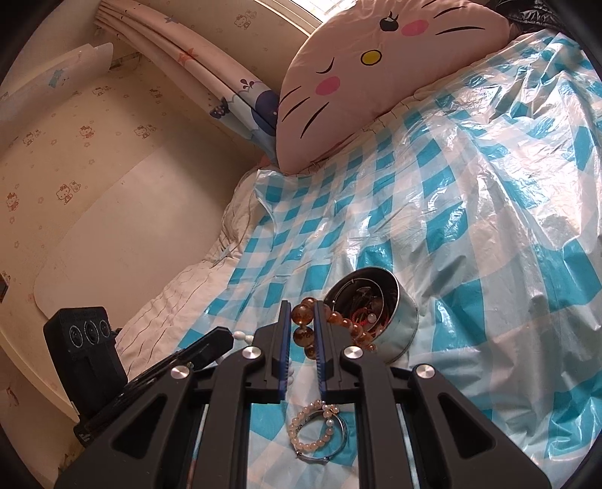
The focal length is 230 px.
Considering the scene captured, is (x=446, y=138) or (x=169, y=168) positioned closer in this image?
(x=446, y=138)

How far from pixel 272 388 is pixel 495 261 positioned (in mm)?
185

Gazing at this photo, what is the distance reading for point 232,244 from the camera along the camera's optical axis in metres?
0.82

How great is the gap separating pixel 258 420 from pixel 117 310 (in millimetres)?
747

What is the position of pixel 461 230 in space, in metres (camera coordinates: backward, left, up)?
(-0.191, -0.159, 0.023)

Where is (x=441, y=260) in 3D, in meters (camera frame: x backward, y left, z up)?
(-0.200, -0.138, -0.008)

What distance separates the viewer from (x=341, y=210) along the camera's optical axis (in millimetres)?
487

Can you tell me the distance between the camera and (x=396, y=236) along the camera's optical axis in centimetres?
28.7

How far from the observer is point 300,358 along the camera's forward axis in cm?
27.6

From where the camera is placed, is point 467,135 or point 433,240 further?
point 467,135

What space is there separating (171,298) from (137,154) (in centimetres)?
77.0

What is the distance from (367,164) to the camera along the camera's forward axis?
566 mm

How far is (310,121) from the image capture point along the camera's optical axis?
748mm

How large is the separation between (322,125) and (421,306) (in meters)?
0.74

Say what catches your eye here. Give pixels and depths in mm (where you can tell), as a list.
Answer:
- white quilt (181, 297): 582 mm
- large pink cat-face pillow (376, 68): 532 mm
- pink bead bracelet (312, 429)
- silver bangle (339, 440)
- round metal tin (405, 331): 186 mm
- amber bead bracelet (305, 316)

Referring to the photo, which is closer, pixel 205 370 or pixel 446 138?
pixel 205 370

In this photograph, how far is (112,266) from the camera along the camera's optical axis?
0.66 metres

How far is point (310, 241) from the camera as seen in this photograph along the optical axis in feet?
1.66
